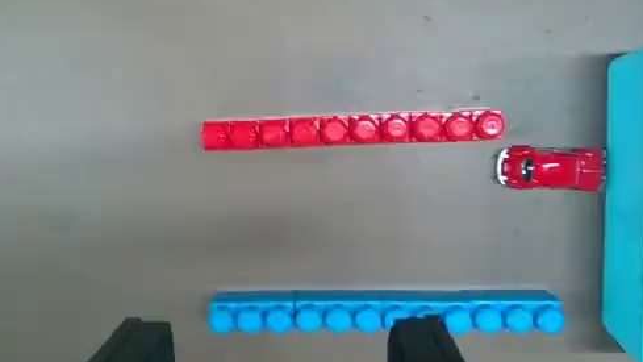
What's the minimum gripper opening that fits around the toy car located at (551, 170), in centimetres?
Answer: Close to 4 centimetres.
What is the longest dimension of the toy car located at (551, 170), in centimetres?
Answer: About 11 centimetres, I think.
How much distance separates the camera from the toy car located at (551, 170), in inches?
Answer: Around 21 inches.
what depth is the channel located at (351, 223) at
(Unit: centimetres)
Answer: Estimated at 58 centimetres.
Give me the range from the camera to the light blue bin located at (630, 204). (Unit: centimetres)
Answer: Its depth is about 50 centimetres.
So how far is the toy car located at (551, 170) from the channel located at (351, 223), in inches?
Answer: Roughly 9 inches.
